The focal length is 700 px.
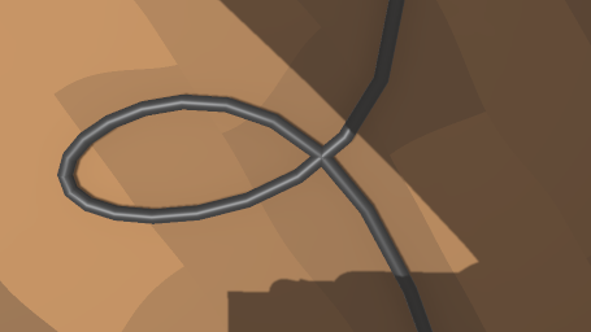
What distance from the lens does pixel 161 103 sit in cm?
22.3

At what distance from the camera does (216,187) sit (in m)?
0.234

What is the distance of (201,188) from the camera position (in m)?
0.234

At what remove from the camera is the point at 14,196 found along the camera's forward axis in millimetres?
235

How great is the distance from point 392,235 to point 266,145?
53mm

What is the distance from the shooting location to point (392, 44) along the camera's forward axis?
21.9 centimetres

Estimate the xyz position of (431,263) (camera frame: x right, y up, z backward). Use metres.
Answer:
(0.047, -0.034, -0.240)

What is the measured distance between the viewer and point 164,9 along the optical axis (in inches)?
8.71

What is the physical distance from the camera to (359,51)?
22.4 cm

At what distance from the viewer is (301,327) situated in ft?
0.804

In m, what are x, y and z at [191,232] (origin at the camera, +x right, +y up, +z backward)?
(-0.035, -0.023, -0.237)

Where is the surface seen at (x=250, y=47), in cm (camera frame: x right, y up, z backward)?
(-1.5, 3.8, -22.4)

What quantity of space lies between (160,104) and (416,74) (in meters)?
0.083

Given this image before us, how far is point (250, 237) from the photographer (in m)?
0.238
